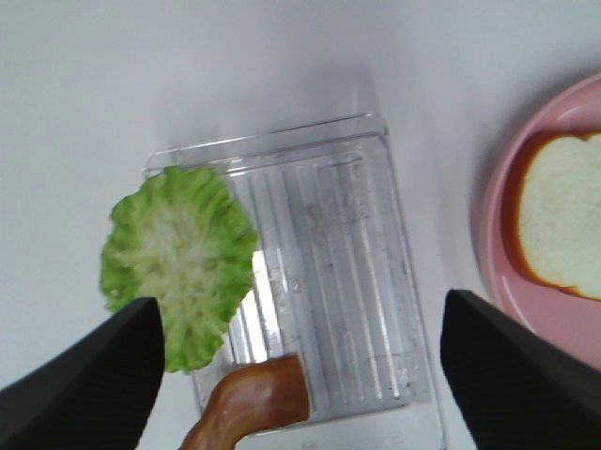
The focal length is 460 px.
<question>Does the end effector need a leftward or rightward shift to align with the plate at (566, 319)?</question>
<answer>Right</answer>
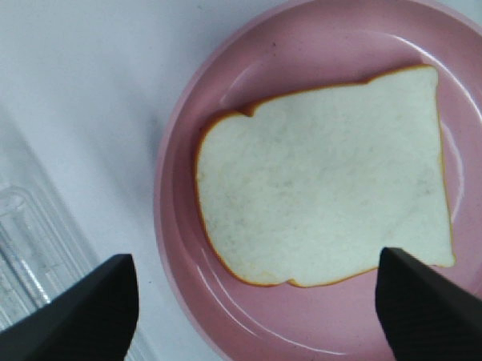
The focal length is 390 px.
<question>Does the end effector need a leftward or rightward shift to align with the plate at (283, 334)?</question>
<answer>Right</answer>
